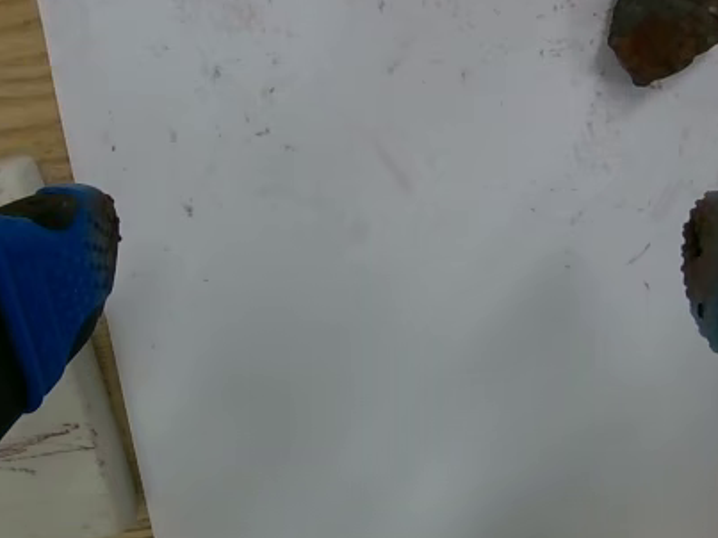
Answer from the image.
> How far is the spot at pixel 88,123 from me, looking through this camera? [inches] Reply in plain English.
The spot at pixel 88,123 lies at roughly 6.6 inches from the camera.
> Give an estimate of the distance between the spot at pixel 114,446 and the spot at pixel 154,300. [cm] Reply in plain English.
The segment joining the spot at pixel 114,446 and the spot at pixel 154,300 has a length of 4.1 centimeters.
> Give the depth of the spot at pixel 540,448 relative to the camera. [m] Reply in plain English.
Looking through the camera, the spot at pixel 540,448 is about 0.192 meters away.
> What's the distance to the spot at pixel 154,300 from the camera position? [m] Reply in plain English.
In camera coordinates, the spot at pixel 154,300 has a depth of 0.180 meters.
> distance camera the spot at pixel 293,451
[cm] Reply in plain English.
The spot at pixel 293,451 sits 19.2 centimeters from the camera.
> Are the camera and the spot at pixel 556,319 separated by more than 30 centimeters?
no
